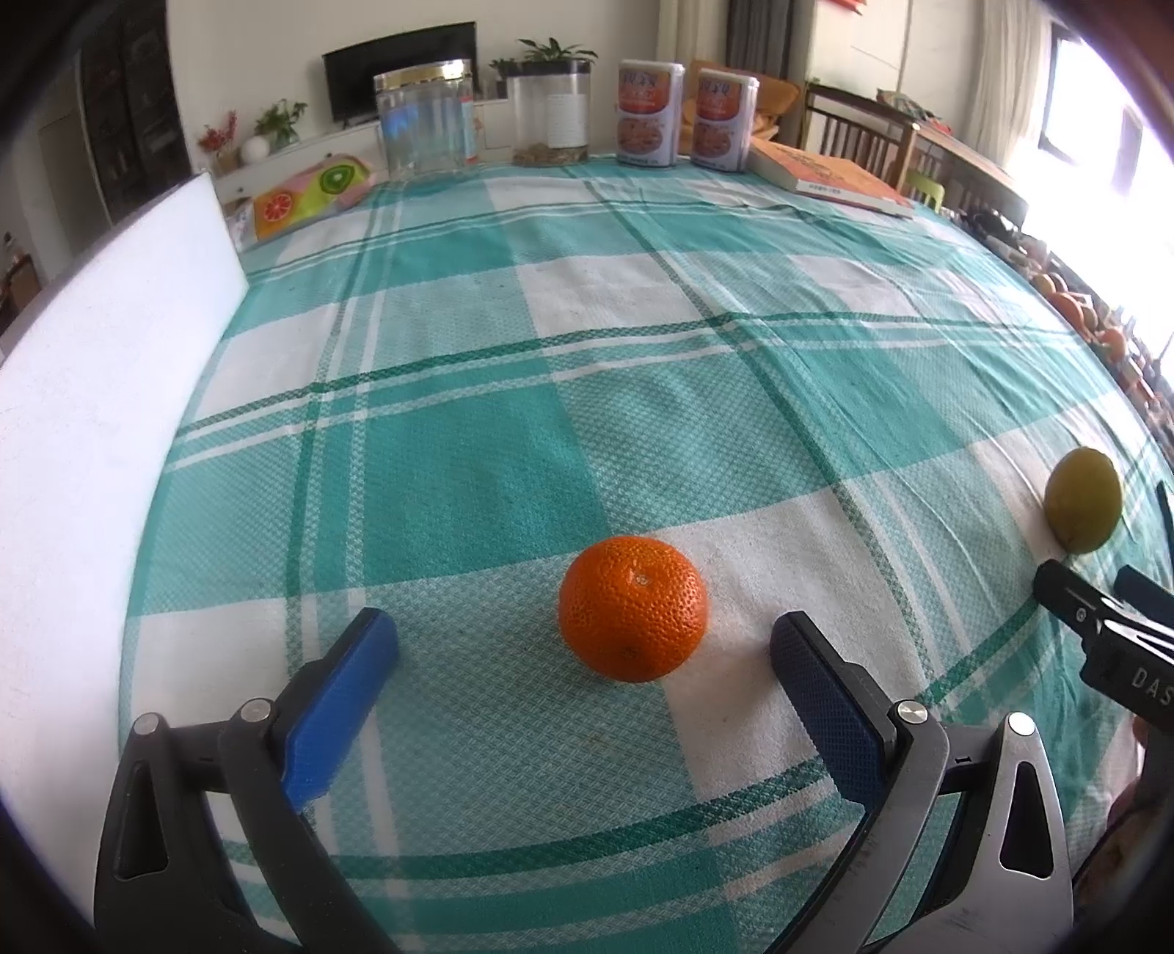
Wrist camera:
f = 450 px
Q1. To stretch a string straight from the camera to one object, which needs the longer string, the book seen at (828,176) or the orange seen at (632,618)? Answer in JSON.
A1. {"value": "the book"}

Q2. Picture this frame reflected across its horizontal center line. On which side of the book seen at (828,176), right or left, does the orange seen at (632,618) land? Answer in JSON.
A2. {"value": "left"}

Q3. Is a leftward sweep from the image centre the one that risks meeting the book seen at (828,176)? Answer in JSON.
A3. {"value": "no"}

